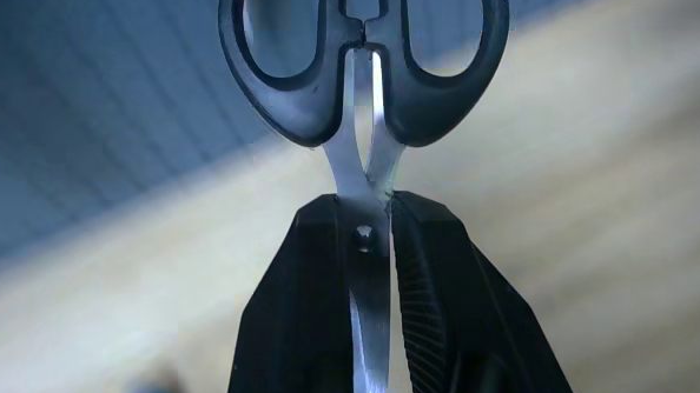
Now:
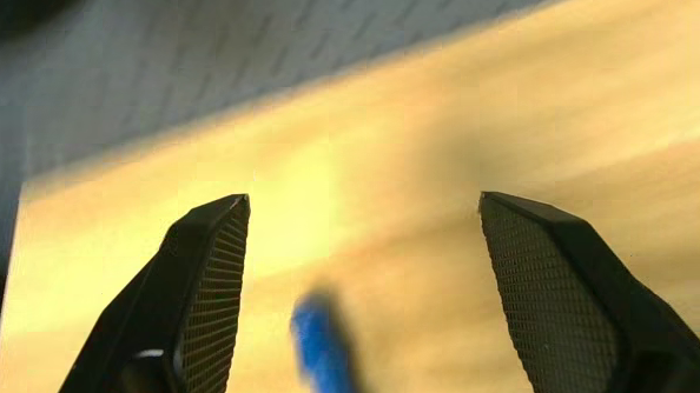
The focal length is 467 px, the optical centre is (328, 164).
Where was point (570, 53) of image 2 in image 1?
hidden
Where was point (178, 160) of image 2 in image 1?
[66, 306]
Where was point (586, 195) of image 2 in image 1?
hidden
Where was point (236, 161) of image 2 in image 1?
[117, 298]
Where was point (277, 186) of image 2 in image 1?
[152, 314]
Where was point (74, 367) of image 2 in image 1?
on the gripper
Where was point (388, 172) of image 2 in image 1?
[241, 286]
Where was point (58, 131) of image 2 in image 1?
out of view
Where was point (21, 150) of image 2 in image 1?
out of view
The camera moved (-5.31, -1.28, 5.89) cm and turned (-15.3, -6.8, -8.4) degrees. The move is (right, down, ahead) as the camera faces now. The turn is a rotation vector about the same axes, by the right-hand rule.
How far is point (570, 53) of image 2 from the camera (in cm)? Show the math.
In image 1: hidden, so can't triangulate
Estimated depth ≈ 22.9 cm
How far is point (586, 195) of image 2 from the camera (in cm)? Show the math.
In image 1: hidden, so can't triangulate
Estimated depth ≈ 19.9 cm
